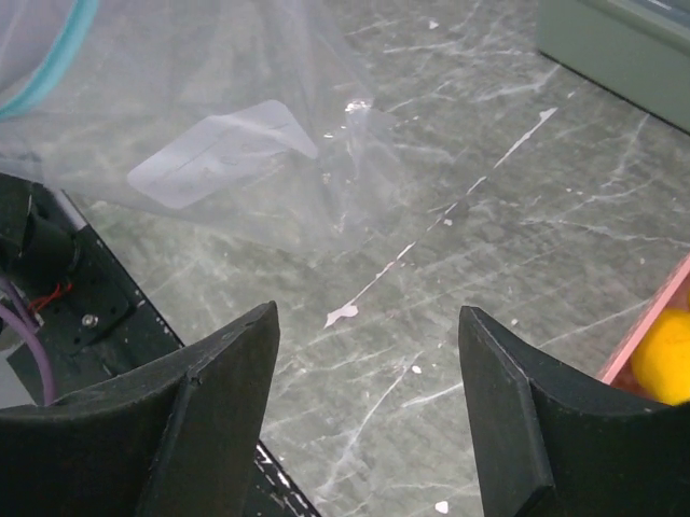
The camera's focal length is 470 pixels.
1. Give the depth of the surface at x=605, y=277 relative to the camera.
1) 15.7 inches
2) 4.6 inches
3) 8.5 inches
1
2. If I'm looking through this camera, how far away is the surface at x=176, y=495?
1) 12.4 inches
2) 1.6 inches
3) 3.2 inches
4) 6.3 inches
3
3. Please tell me whether the surface at x=526, y=145 or the surface at x=0, y=227 is farther from the camera.
1) the surface at x=0, y=227
2) the surface at x=526, y=145
2
4. Where along the depth axis is the surface at x=440, y=419, counting from the camera?
1) 32.0 inches
2) 148.5 inches
3) 14.9 inches
4) 69.0 inches
3
